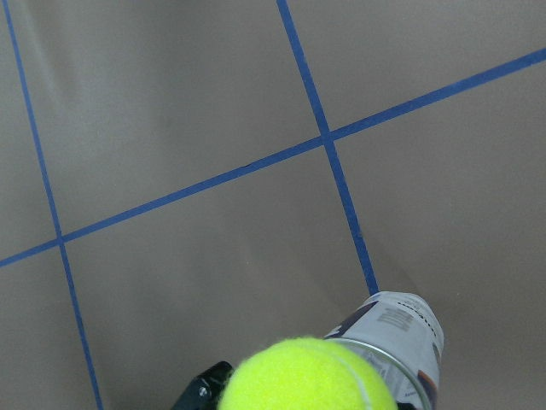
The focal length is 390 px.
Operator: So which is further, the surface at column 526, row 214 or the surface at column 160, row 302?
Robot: surface at column 160, row 302
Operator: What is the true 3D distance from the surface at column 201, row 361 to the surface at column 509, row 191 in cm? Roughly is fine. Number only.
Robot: 37
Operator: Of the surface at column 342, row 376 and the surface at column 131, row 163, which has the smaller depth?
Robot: surface at column 342, row 376
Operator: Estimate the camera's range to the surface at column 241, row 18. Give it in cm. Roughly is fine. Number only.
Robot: 43
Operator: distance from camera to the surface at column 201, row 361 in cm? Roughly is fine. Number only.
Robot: 47
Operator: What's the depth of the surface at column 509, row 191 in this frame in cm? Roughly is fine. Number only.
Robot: 34
